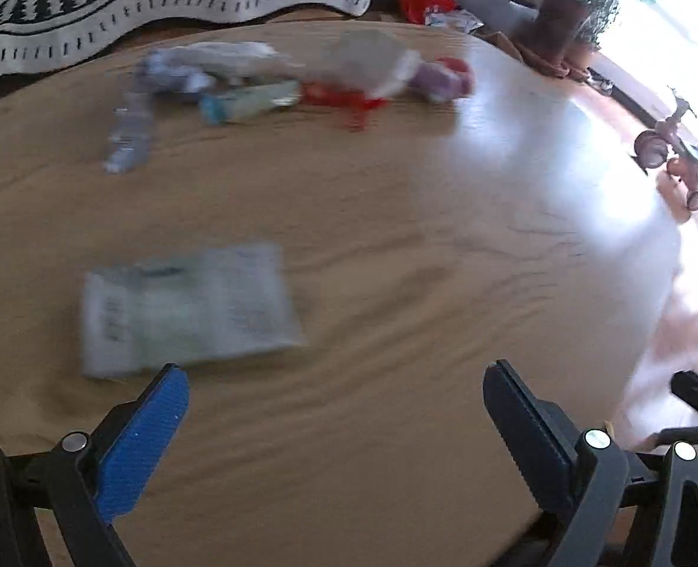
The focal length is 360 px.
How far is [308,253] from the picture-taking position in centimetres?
20.1

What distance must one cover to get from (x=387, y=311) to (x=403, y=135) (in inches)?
6.45

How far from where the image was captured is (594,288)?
0.783 ft

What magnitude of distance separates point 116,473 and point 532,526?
190 mm

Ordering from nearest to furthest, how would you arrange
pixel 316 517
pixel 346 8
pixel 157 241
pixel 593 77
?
pixel 316 517 → pixel 157 241 → pixel 346 8 → pixel 593 77

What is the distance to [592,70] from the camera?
225.5 centimetres

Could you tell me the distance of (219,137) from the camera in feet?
0.781

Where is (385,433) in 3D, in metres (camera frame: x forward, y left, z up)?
(0.159, -0.017, -0.070)

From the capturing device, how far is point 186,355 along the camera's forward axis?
14.7 cm

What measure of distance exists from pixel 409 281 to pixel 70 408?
0.194 m

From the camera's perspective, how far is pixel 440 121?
1.008 feet

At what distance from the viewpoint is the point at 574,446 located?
2.64 inches

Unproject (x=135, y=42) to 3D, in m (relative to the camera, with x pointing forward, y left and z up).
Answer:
(0.592, 0.491, 0.551)

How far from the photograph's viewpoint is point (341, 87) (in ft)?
0.917

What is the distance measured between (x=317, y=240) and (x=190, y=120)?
0.150 meters

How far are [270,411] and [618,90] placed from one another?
359.9 cm

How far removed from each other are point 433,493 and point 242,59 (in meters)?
0.340

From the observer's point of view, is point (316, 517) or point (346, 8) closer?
point (316, 517)

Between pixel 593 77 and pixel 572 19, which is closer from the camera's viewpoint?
pixel 572 19

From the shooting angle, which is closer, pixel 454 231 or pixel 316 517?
pixel 316 517

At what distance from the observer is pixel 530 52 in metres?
1.800

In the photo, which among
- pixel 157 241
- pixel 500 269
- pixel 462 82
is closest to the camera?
pixel 157 241

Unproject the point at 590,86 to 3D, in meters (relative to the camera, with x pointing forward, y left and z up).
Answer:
(2.161, -2.018, 1.565)
